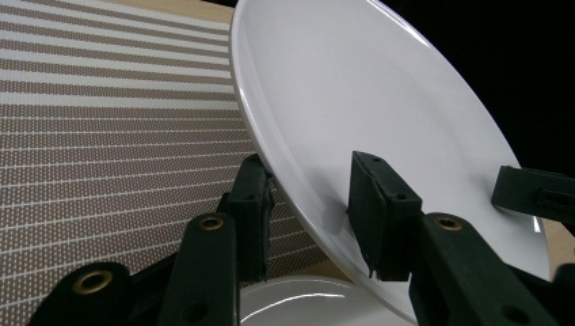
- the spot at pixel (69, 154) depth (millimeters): 183
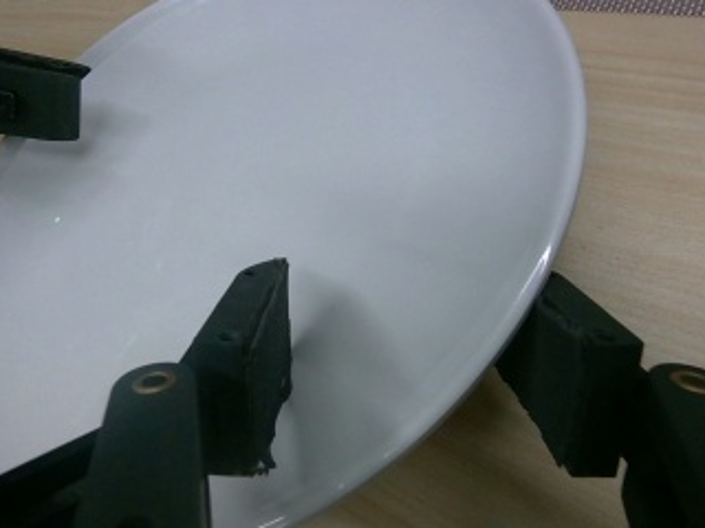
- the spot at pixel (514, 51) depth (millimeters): 105
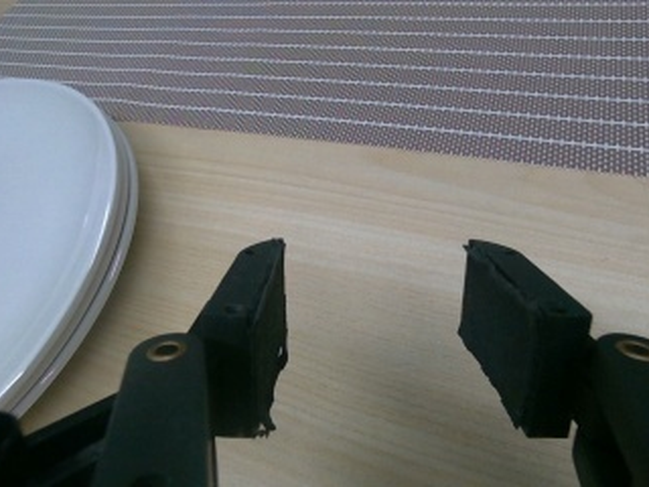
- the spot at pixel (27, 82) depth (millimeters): 218
